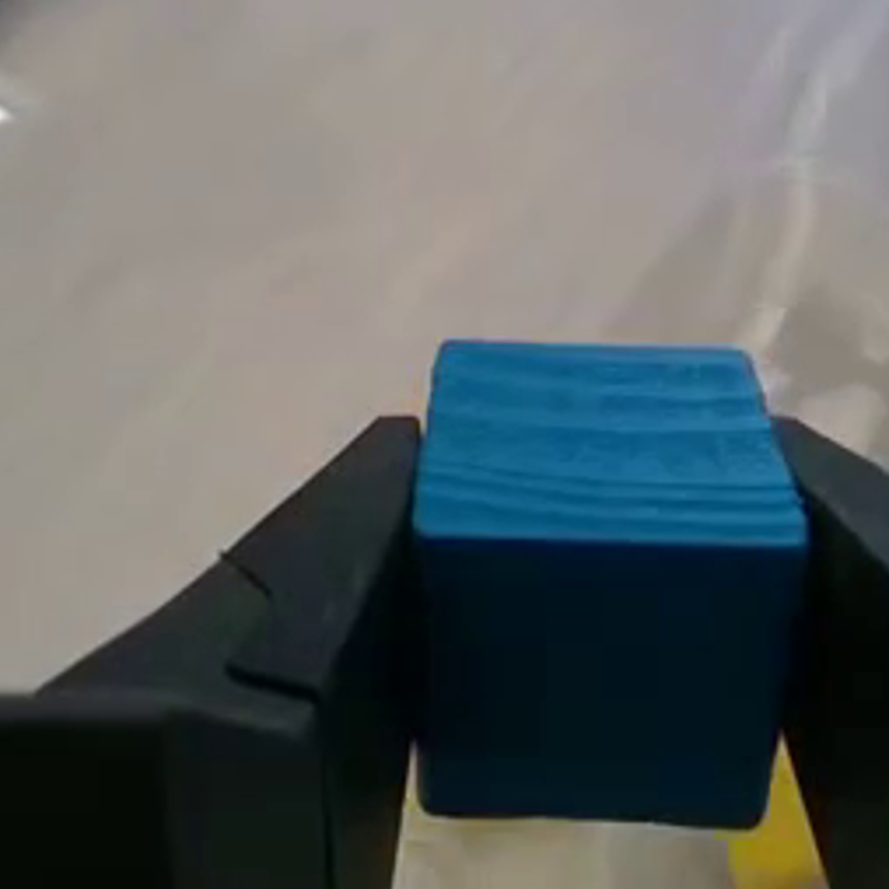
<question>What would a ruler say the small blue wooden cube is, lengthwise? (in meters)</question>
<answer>roughly 0.039 m</answer>
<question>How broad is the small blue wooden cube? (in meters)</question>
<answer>roughly 0.028 m</answer>
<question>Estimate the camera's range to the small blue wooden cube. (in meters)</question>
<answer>roughly 0.081 m</answer>
